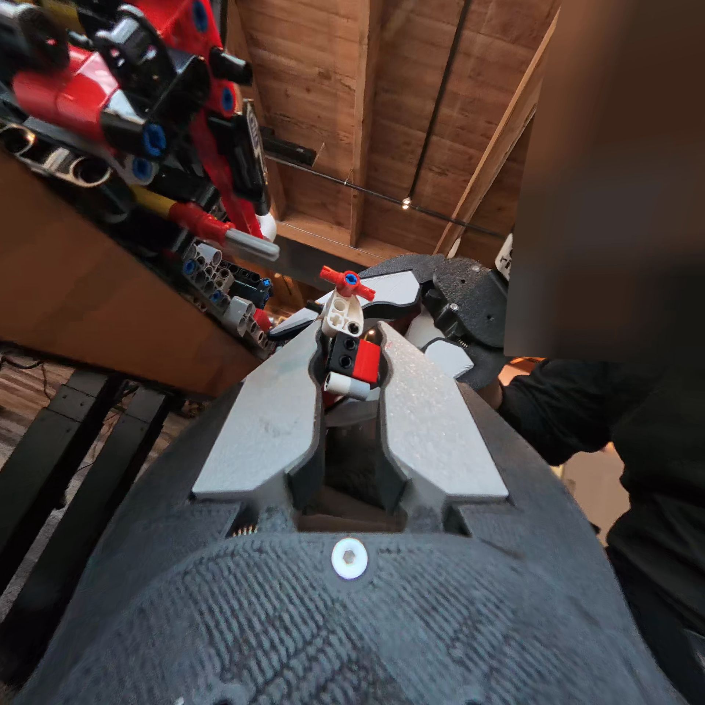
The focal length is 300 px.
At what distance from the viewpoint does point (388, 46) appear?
2.32 m

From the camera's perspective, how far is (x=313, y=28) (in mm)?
2360

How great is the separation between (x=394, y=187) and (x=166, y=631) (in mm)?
4070

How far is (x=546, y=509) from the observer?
61 millimetres

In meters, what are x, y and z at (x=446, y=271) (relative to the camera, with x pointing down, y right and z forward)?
(-0.056, 0.064, 0.202)

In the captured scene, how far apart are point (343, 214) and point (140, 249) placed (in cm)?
459.2

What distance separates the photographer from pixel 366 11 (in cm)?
197.0

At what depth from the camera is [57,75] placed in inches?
2.05

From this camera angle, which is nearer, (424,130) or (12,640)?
(12,640)

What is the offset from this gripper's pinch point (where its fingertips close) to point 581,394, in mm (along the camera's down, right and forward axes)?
(61, 250, 171)

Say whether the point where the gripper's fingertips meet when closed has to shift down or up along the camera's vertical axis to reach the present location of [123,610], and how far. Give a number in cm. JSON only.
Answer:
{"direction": "down", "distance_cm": 5.6}

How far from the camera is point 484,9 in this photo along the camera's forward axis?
1.94 meters

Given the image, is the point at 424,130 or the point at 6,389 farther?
the point at 424,130

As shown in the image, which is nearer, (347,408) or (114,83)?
(114,83)

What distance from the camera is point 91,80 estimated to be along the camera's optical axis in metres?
0.05

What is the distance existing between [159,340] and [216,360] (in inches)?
1.54

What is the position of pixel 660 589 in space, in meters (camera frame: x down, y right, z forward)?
(0.168, 0.219, 0.211)

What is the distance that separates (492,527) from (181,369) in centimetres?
11.5

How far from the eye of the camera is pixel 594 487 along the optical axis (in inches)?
137.70

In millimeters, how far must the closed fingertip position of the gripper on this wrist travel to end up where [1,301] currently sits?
117

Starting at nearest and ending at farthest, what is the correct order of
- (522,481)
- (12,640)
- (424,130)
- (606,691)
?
(606,691), (522,481), (12,640), (424,130)

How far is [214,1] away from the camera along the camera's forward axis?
0.14 meters

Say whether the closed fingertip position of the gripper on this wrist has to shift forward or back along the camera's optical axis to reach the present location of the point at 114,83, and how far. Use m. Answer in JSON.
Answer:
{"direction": "back", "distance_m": 0.098}

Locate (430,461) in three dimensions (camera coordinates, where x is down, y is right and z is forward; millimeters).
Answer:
(26, 18, 70)

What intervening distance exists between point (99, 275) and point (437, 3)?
311.0 centimetres

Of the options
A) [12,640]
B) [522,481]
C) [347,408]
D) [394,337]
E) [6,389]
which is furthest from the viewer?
[6,389]

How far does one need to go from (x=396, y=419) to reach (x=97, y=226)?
86 mm
